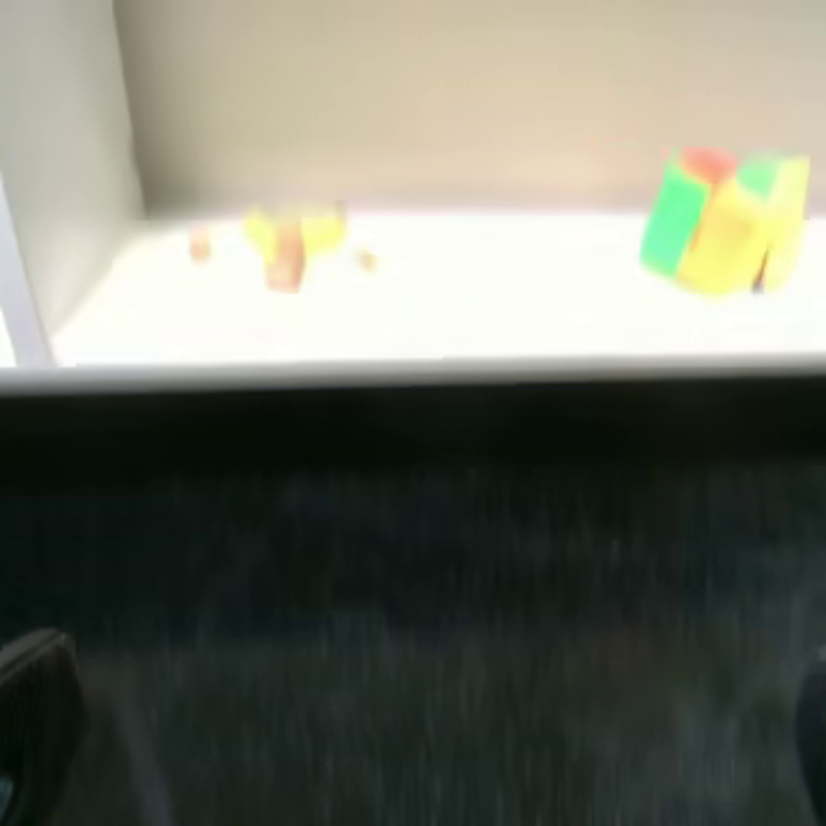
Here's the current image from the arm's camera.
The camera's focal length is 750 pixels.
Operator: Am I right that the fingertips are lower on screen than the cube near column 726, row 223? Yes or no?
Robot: yes
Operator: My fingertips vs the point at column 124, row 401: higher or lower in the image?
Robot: lower
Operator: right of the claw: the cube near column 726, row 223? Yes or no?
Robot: yes
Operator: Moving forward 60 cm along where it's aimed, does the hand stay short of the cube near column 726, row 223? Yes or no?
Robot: no
